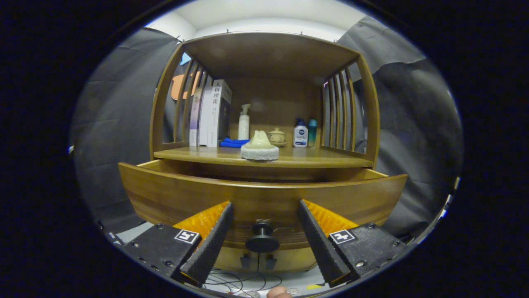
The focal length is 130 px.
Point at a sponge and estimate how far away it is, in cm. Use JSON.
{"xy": [258, 150], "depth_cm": 22.6}
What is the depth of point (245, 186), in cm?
13.9
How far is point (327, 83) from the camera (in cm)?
49.1
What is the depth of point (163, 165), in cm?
23.5
